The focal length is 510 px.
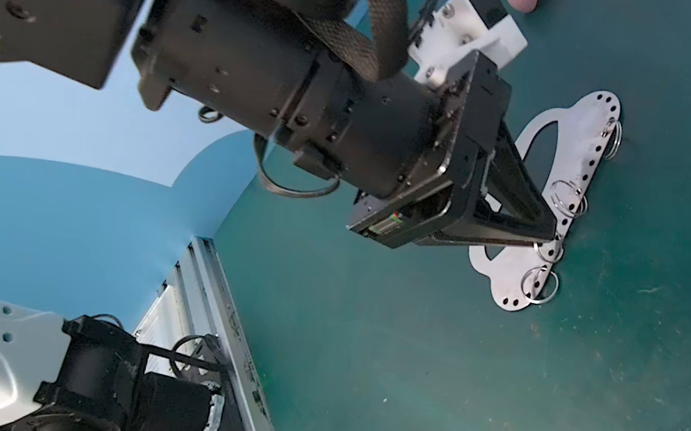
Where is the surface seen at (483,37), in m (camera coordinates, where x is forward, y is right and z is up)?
(0.268, 0.075, 0.091)

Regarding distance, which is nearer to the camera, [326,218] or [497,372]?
[497,372]

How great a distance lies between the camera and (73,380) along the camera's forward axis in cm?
42.5

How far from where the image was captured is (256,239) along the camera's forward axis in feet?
2.09

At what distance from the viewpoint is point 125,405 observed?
44.7 cm

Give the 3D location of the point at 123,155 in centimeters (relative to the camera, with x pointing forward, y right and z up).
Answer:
(73.0, -25.3, 6.7)

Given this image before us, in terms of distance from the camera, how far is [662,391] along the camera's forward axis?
20.4 centimetres

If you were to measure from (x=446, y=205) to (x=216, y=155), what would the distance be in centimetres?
57.4

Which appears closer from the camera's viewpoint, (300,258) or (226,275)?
(300,258)

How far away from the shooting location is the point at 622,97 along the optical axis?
295mm

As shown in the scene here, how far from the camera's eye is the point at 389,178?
231 millimetres

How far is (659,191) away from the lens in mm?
246

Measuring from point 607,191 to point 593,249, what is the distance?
36 millimetres

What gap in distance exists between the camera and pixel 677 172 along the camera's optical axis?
0.793ft

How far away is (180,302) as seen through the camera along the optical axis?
719 mm

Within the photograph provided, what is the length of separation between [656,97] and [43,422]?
0.45 meters

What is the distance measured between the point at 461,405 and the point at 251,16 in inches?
8.76

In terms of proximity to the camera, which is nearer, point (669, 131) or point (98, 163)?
point (669, 131)

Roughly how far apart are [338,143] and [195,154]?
21.98 inches

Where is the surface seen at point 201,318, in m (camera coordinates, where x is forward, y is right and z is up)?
(0.652, -0.152, -0.111)

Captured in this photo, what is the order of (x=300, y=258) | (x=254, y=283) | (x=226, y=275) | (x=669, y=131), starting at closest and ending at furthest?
(x=669, y=131), (x=300, y=258), (x=254, y=283), (x=226, y=275)

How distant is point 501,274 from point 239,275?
382 millimetres

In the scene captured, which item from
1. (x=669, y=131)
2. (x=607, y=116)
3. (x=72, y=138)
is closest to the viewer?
(x=669, y=131)
